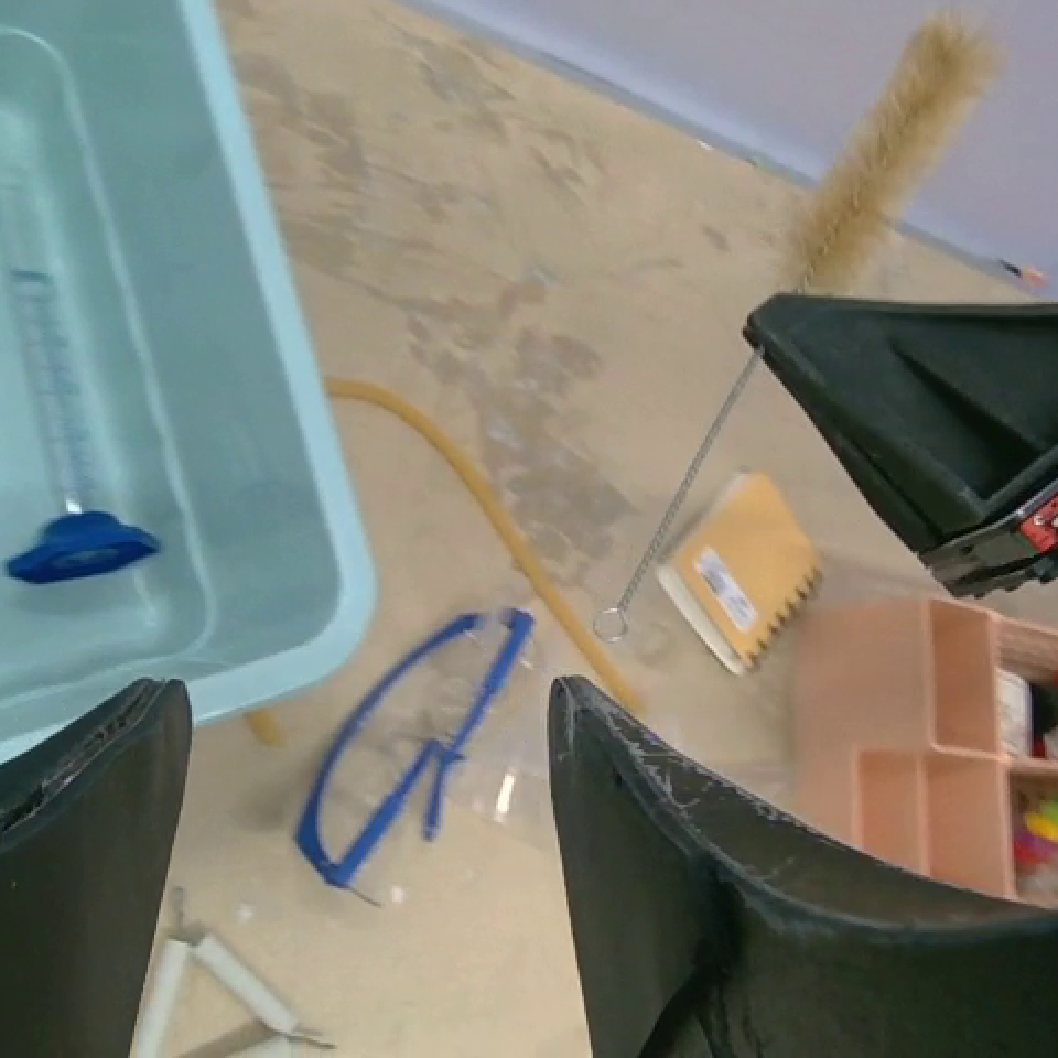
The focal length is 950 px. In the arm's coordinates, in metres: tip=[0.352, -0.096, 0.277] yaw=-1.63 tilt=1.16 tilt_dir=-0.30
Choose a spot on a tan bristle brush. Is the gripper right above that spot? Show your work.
Tan bristle brush: pixel (904, 131)
Going straight down, the gripper lands at: (70, 756)
Gap right in the image ≈ 0.152 m
Gap up in the image ≈ 0.157 m
Image right, in the arm's axes = (cos(yaw), sin(yaw)) = (cos(-1.63), sin(-1.63)) = (-0.059, -0.998)
Image up, in the arm's axes = (-sin(yaw), cos(yaw)) = (0.998, -0.059)
Move = gap right · image right + gap up · image up = 0.152 · (-0.059, -0.998) + 0.157 · (0.998, -0.059) = (0.148, -0.161) m
Target = tip + move = (0.352, -0.096) + (0.148, -0.161) = (0.500, -0.257) m
Distance to move = √(0.148² + (-0.161)²) = 0.219 m
Lined up (within 0.02 m)? 0.219 ≥ 0.02, so no
